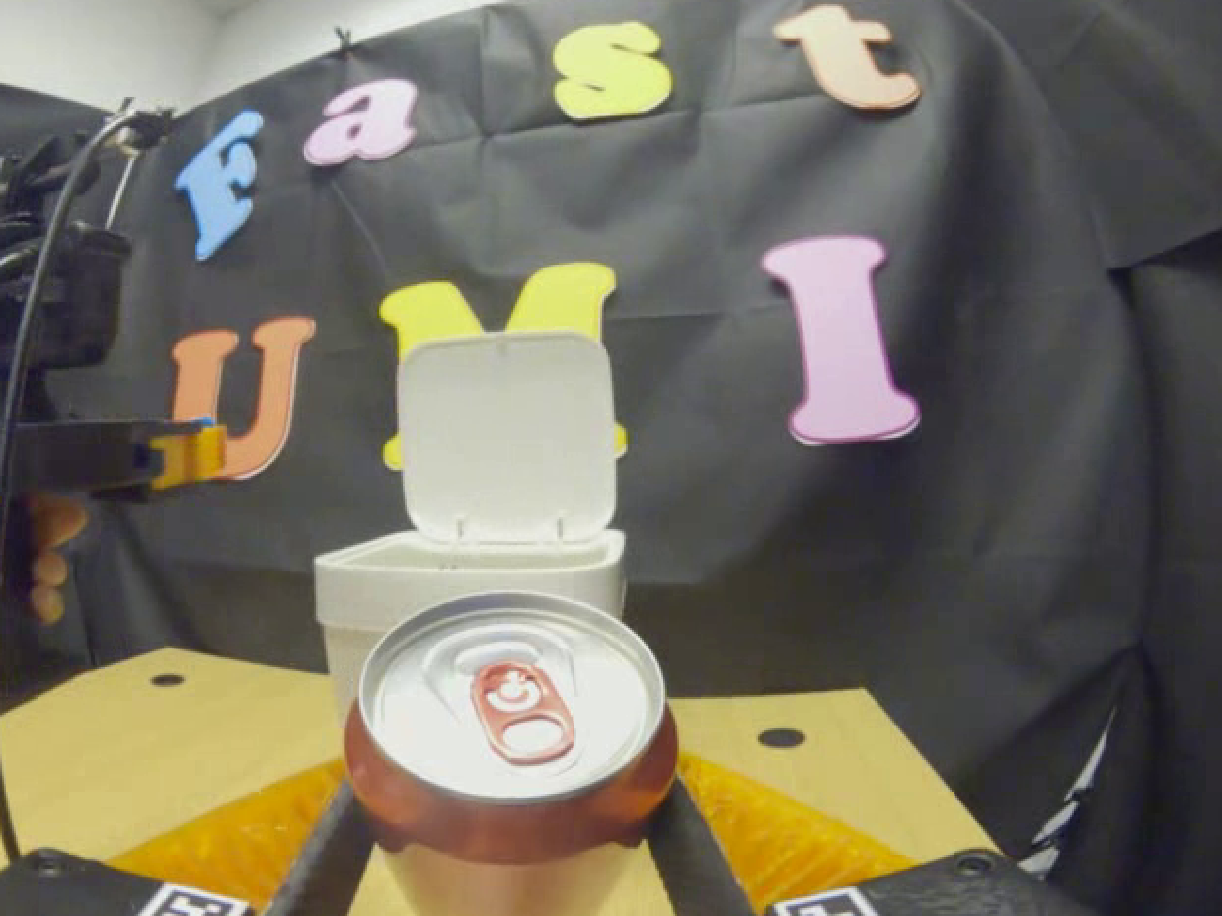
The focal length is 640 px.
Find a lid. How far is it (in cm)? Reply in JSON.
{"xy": [506, 397], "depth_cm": 52.8}
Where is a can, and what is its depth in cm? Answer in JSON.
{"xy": [506, 723], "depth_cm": 10.2}
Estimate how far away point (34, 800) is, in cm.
40.6
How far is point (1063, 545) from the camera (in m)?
0.578
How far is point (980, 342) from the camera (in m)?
0.614
